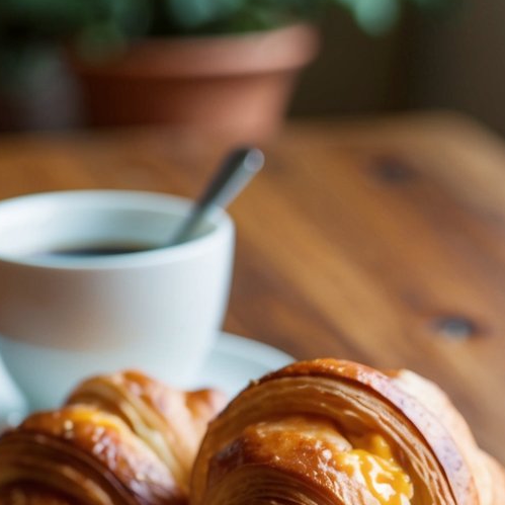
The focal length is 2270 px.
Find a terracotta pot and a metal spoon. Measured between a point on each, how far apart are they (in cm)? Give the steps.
Terracotta pot: pixel (199, 80), depth ~ 156.0 cm
Metal spoon: pixel (222, 188), depth ~ 83.0 cm
Difference across the image ~ 18.3 cm
Depth difference = 156.0 - 83.0 = 73.0 cm
Total distance = sqrt(difference across the image**2 + depth difference**2) = sqrt(18.3**2 + 73.0**2) = 75.3 cm
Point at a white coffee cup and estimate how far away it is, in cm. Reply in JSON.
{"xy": [97, 288], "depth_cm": 76.2}
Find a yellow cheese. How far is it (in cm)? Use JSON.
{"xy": [384, 489], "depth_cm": 59.9}
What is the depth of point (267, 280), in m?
0.925
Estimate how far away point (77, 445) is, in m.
0.645
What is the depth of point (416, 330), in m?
0.877
